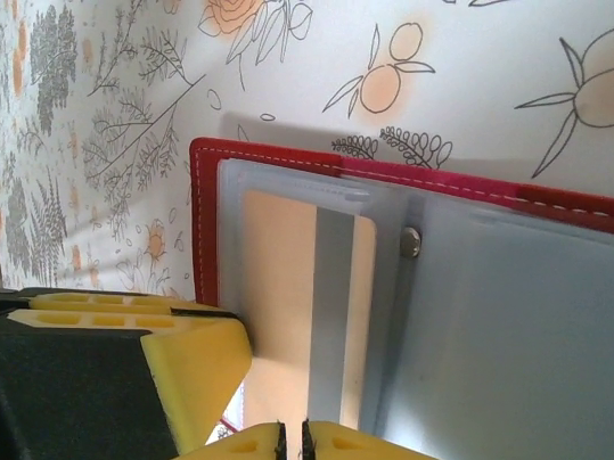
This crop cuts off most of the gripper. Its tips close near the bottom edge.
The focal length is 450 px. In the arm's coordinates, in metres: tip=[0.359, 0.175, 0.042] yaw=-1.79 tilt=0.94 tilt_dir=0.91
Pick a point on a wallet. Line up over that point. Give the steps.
Wallet: pixel (453, 315)
Where the gripper would land: (358, 417)
Error right in the image ≈ 0.022 m
Error up in the image ≈ 0.026 m
Image right, in the arm's axes = (cos(yaw), sin(yaw)) = (cos(-1.79), sin(-1.79)) = (-0.217, -0.976)
Image up, in the arm's axes = (-sin(yaw), cos(yaw)) = (0.976, -0.217)
Move = error right × image right + error up × image up = 0.022 × (-0.217, -0.976) + 0.026 × (0.976, -0.217) = (0.021, -0.027) m
New position = tip + move = (0.359, 0.175) + (0.021, -0.027) = (0.380, 0.148) m
Length of the move = √(0.021² + (-0.027)²) = 0.034 m
Lined up before moving (within 0.02 m)? 0.034 ≥ 0.02, so no
